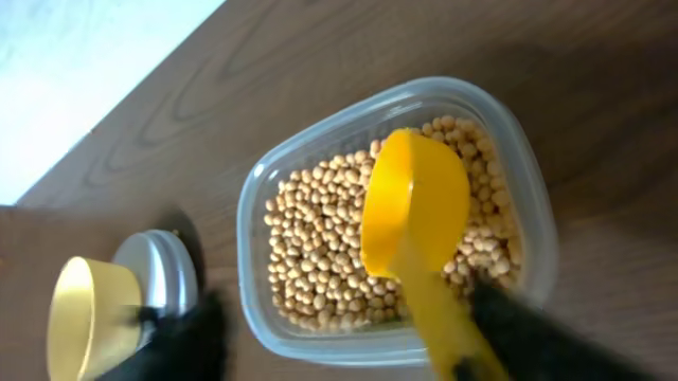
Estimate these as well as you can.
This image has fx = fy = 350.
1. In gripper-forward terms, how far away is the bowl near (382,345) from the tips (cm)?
3.3
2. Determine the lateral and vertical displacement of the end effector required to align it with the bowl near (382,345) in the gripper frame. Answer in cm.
right 2.0; down 5.0
